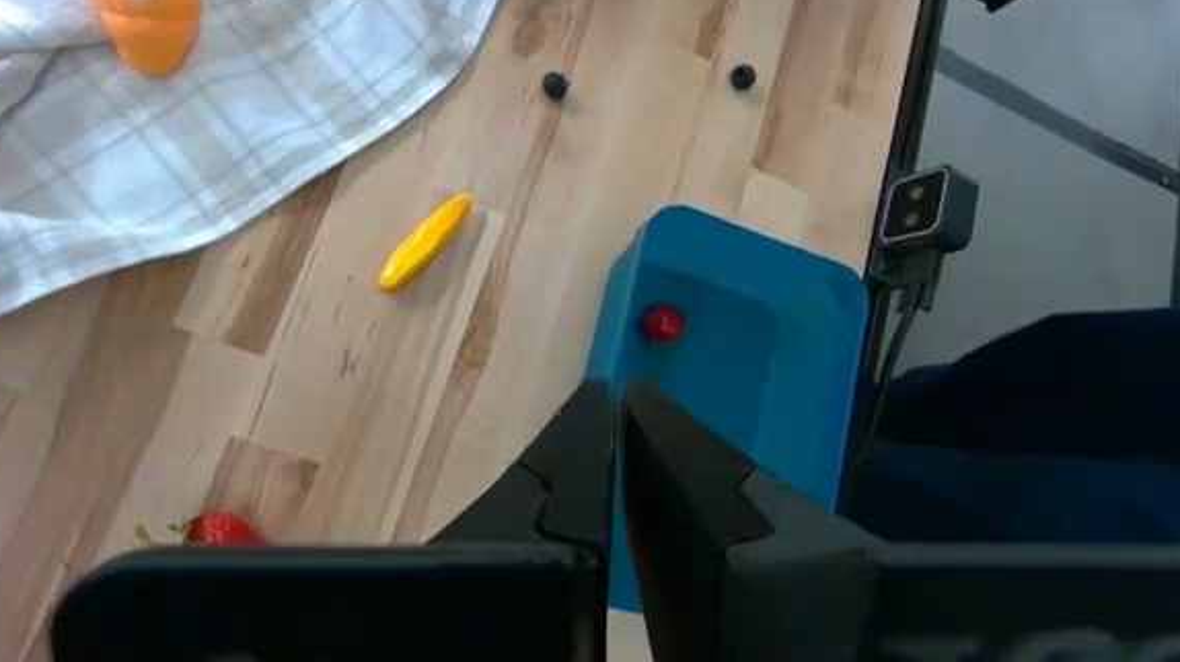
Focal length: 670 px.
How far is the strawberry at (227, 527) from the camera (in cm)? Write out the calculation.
Actual size: about 3.0 cm
Edges: (186, 527), (255, 527)
Size in the image = 255 - 186 = 69 px
Depth = focal length * actual size / size in the image = 670 * 3.0 / 69 = 29.1 cm
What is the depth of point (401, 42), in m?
0.363
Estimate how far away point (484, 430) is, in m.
0.349
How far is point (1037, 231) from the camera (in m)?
1.620
